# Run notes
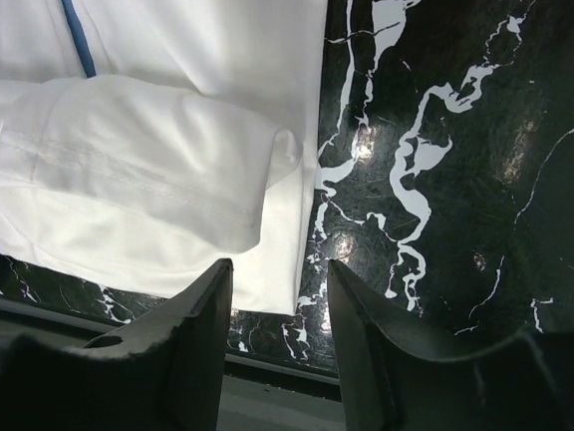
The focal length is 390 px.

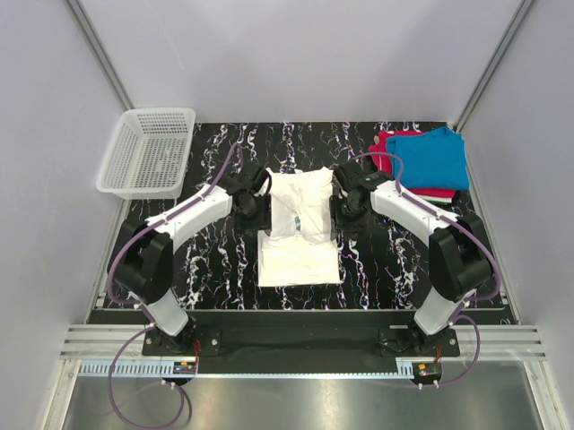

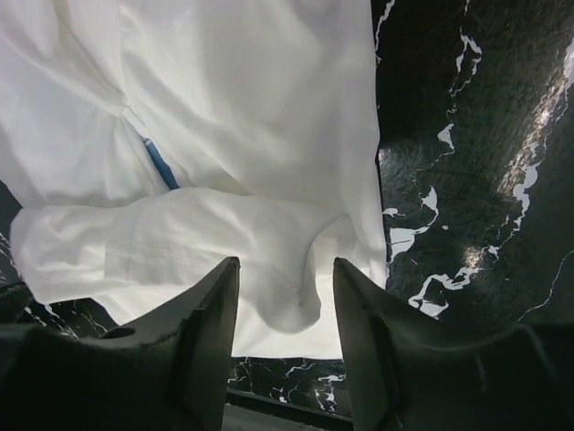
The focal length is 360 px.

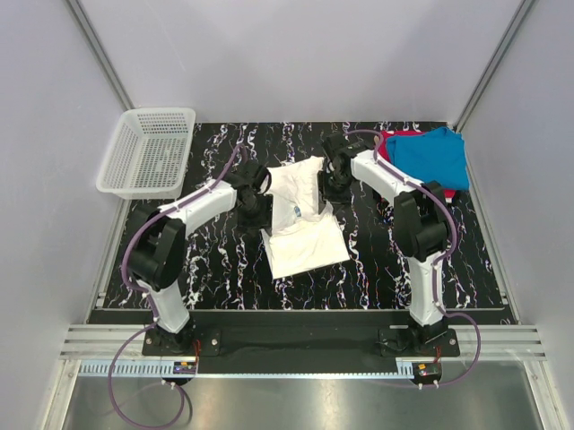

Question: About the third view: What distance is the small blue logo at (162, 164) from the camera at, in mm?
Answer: 186 mm

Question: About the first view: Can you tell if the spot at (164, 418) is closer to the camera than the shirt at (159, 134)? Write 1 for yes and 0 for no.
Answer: 1

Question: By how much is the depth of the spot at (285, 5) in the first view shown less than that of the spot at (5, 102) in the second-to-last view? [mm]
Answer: 40 mm

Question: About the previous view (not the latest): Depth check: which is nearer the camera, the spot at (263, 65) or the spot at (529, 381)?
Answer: The spot at (529, 381)

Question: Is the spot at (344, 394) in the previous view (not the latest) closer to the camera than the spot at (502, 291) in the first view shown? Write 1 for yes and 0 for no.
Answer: 0

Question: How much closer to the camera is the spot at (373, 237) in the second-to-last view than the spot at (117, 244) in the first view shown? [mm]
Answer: 51 mm

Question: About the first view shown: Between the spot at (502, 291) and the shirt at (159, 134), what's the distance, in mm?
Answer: 202 mm

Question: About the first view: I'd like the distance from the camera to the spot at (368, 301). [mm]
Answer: 100 mm

